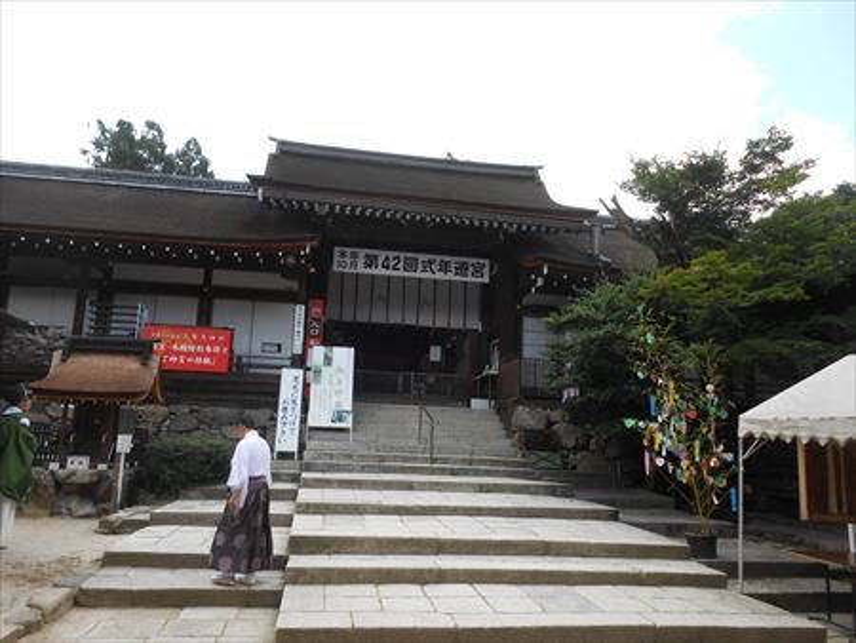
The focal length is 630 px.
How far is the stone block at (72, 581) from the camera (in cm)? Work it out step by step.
Edge pixels: (54, 588), (92, 571)
Actual size ≈ 37.7 cm
Apparent size = √((92 - 54)² + (588 - 571)²) = 42 px
Depth = focal length × actual size / apparent size = 630 × 37.7 / 42 = 565.5 cm
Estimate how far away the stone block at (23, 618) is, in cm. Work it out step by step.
Edge pixels: (1, 636), (44, 615)
Actual size ≈ 36.3 cm
Apparent size = √((44 - 1)² + (636 - 615)²) = 48 px
Depth = focal length × actual size / apparent size = 630 × 36.3 / 48 = 476.4 cm
